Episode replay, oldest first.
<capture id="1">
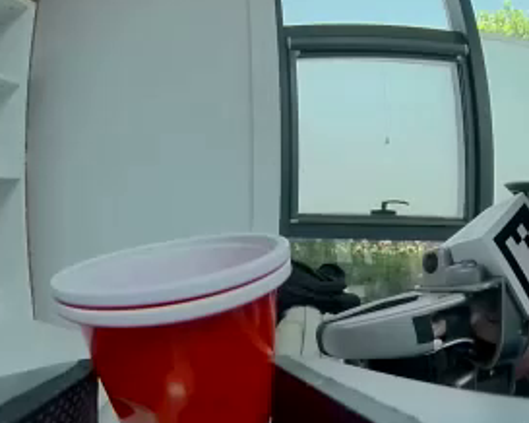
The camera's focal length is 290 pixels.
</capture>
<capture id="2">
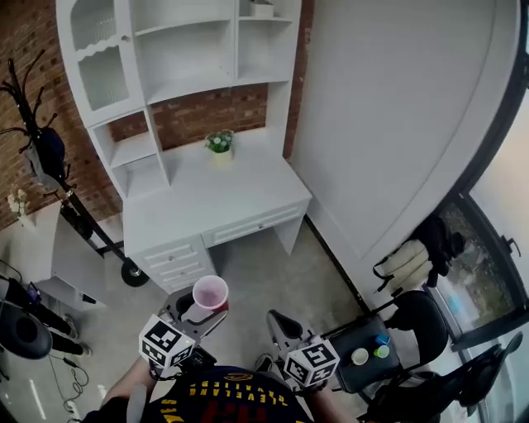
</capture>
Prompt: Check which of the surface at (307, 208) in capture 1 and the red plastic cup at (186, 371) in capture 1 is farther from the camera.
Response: I think the surface at (307, 208) in capture 1.

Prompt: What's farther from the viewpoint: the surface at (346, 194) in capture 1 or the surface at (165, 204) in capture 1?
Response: the surface at (346, 194) in capture 1

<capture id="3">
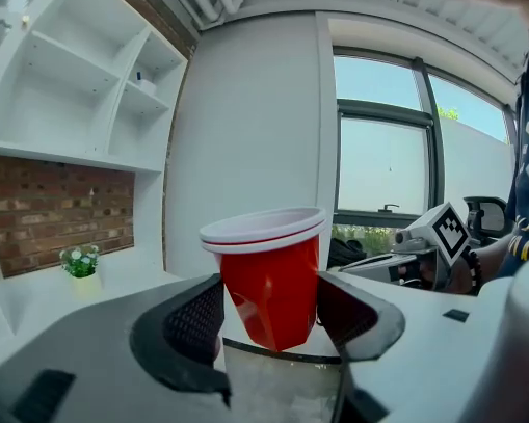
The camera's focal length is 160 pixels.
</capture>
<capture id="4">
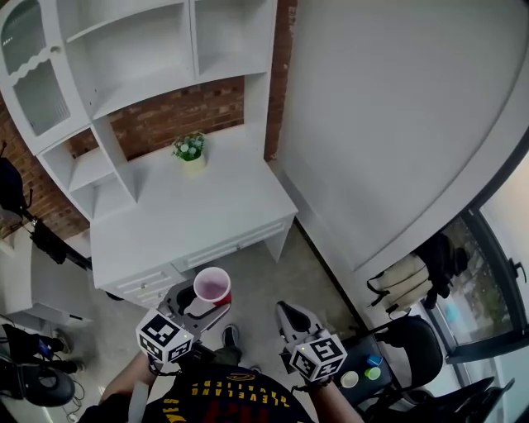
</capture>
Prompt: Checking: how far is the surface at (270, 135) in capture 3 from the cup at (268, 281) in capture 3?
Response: About 928 mm.

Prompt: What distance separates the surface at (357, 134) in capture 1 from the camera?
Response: Somewhere near 1318 mm.

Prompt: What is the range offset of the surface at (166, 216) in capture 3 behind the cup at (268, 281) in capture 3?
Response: by 1016 mm

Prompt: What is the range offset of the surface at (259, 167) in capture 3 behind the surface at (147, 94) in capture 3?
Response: The gap is 409 mm.

